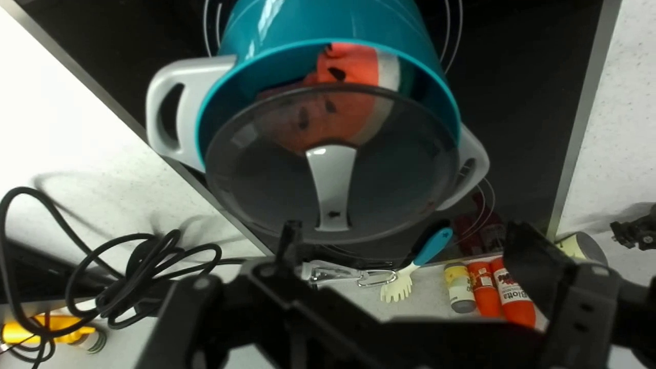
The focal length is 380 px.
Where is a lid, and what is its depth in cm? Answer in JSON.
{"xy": [331, 158], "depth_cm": 14.0}
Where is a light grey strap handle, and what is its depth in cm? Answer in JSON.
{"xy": [195, 73], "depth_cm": 12.6}
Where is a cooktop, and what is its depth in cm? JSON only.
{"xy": [523, 47], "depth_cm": 22.2}
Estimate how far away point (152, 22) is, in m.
0.21
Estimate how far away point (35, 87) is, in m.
0.24
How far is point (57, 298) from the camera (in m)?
0.42
